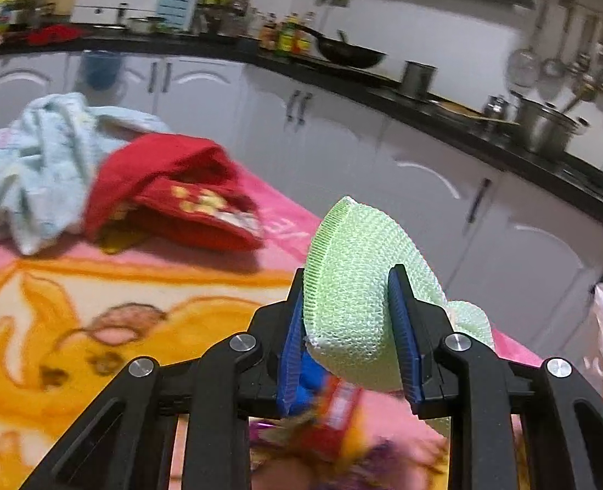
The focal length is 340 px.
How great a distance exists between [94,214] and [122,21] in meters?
1.624

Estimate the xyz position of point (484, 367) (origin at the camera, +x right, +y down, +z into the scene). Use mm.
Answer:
(39, 29, 64)

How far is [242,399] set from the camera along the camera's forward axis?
0.067 meters

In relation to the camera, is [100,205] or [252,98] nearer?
[100,205]

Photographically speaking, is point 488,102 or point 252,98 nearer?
point 488,102

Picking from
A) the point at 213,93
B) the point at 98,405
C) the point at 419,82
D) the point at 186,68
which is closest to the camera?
the point at 98,405

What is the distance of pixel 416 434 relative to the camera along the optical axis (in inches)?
10.19

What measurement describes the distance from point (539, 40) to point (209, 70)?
140.3 cm

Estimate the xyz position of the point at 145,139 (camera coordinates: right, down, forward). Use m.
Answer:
(-0.201, -0.125, 0.380)

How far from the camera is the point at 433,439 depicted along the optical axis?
0.255m

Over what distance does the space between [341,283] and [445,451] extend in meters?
0.245

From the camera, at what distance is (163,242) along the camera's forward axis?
40.7cm

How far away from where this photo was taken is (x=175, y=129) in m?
1.360

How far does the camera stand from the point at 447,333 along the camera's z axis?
8.0 centimetres

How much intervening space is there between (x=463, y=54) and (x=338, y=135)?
71.1 centimetres

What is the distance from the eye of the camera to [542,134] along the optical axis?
83.4 cm

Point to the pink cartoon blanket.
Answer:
[45, 345]

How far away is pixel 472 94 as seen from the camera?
46.22 inches

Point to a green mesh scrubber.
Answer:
(366,290)
